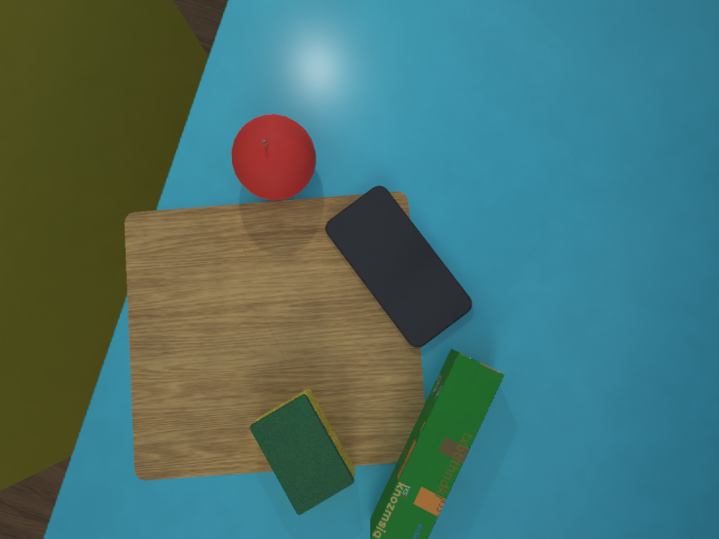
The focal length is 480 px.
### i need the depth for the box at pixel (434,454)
Looks like 43.2 centimeters.

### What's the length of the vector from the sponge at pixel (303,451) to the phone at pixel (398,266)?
The distance is about 19.6 centimeters.

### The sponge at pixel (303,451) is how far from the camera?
43.8 centimeters or so.

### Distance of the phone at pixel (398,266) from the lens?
The camera is 48.1 centimeters from the phone at pixel (398,266).

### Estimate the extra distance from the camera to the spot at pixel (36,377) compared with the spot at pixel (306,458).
47.1 centimeters.

